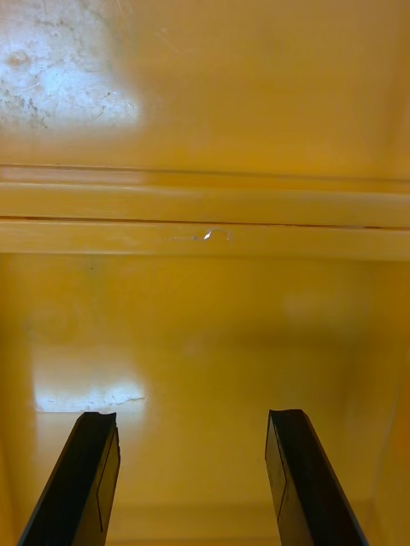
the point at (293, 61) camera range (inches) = 7.4
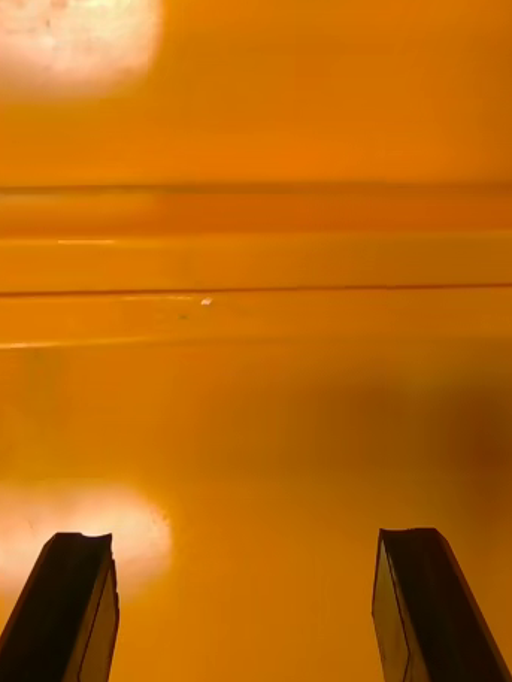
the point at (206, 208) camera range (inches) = 7.8
